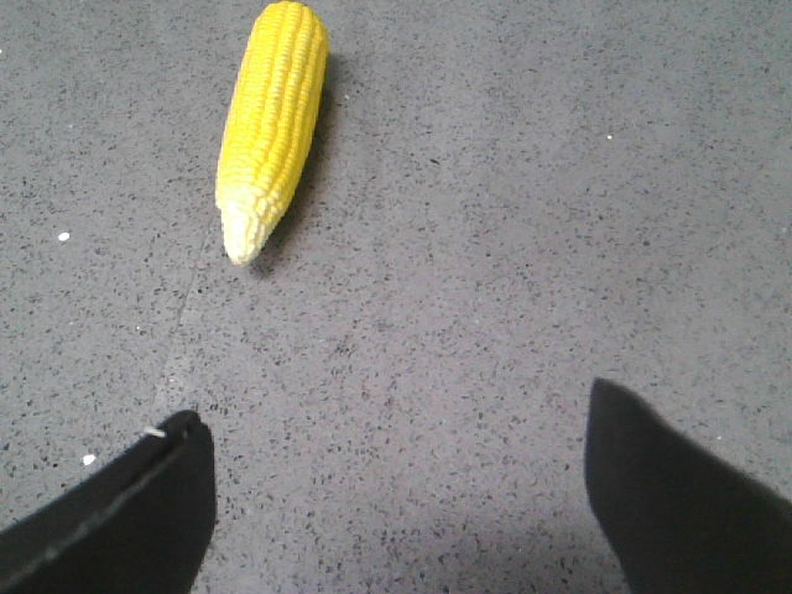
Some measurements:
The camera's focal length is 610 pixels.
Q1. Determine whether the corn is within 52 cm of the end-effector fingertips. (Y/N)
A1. Y

